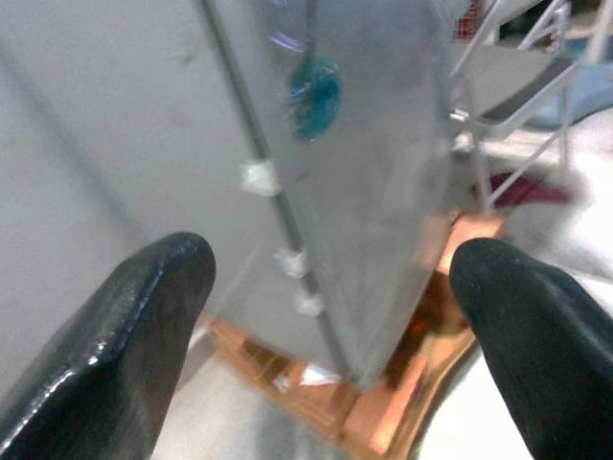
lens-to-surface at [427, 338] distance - 855 mm
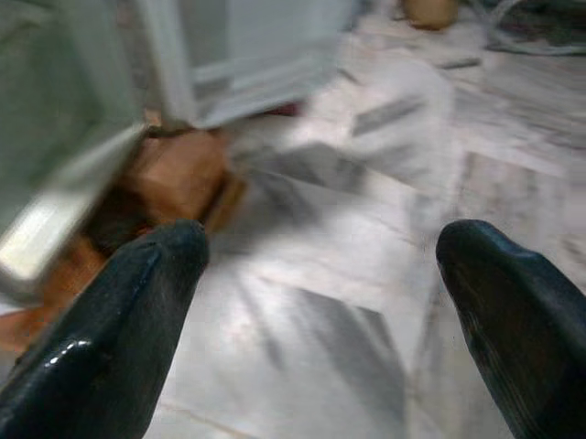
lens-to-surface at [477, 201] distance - 1009 mm
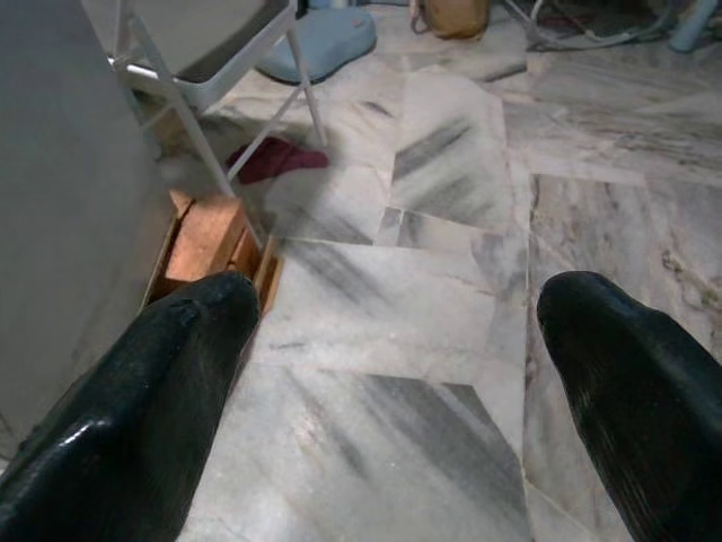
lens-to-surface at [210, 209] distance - 823 mm
